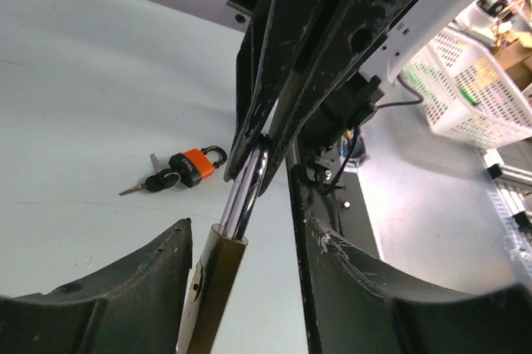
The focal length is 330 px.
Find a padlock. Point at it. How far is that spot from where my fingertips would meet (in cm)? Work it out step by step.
Where the fingertips would meet: at (248, 226), depth ≈ 14.9 cm
Padlock: at (191, 164), depth ≈ 41.6 cm
Ahead = object depth - fingertip depth = 41.6 - 14.9 = 26.7 cm
Right of the fingertips ≈ -7.4 cm
Down from the fingertips ≈ -4.4 cm
Straight-line distance = sqrt(ahead^2 + right^2 + down^2) = sqrt(26.7^2 + (-7.4)^2 + (-4.4)^2) = 28.1 cm
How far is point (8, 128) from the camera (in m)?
0.375
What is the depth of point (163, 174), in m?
0.402
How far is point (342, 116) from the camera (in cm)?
47.2
